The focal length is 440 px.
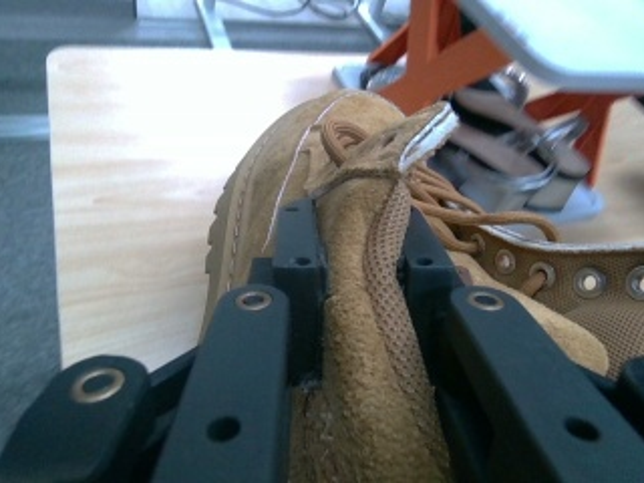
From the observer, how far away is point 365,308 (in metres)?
0.084

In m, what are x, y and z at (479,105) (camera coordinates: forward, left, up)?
(0.497, -0.179, 0.154)

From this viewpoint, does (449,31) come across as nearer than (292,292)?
No

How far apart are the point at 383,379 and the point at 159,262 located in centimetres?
26.2

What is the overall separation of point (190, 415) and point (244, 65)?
0.477 metres

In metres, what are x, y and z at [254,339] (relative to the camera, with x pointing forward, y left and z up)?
(0.066, 0.010, -0.015)

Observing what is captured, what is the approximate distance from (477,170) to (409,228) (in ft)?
0.978

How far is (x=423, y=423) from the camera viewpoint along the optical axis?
73 mm

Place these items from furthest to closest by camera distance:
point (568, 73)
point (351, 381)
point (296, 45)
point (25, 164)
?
1. point (296, 45)
2. point (25, 164)
3. point (568, 73)
4. point (351, 381)

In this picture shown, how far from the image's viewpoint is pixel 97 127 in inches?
14.41

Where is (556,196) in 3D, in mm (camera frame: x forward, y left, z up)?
(423, -227, 44)

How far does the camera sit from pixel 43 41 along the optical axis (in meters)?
1.340

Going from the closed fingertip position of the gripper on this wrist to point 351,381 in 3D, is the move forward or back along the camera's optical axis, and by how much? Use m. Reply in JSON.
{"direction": "back", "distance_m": 0.030}

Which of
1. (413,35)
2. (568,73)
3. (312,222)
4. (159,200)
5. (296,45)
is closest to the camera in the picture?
(312,222)

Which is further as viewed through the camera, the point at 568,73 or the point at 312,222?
the point at 568,73

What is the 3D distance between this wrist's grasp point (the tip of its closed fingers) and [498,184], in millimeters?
308

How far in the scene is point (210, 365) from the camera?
61 millimetres

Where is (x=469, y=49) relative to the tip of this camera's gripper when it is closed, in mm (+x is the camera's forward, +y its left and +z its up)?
(207, -103, 134)

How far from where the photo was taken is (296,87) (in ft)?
1.548

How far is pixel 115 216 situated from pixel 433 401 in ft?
0.989

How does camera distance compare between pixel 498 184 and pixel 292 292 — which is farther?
pixel 498 184

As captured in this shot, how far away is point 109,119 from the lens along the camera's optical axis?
376 millimetres

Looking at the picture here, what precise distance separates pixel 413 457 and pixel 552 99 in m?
0.548

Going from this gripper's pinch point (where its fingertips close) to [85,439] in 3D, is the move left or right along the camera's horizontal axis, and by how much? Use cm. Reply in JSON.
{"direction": "left", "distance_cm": 3.1}

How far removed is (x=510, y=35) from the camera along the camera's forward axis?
27.8 centimetres

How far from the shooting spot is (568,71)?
10.52 inches

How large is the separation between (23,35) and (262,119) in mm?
1354
